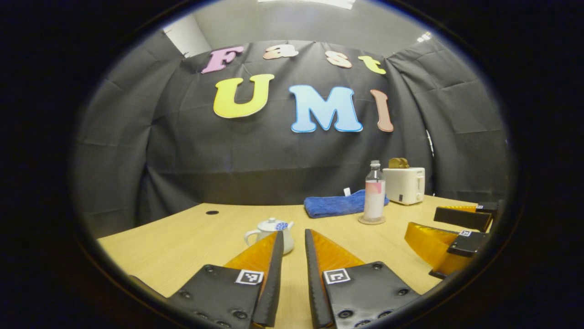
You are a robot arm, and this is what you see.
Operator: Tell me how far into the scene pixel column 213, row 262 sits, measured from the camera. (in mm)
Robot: Roughly 205 millimeters.
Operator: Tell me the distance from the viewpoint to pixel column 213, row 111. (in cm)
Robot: Roughly 66.4 centimeters.
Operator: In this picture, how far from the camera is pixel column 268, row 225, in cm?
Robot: Roughly 27.8 centimeters.
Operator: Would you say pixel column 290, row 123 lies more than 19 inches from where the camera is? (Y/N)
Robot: Y.
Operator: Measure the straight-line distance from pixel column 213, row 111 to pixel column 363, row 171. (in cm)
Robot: Roughly 88.7 centimeters.
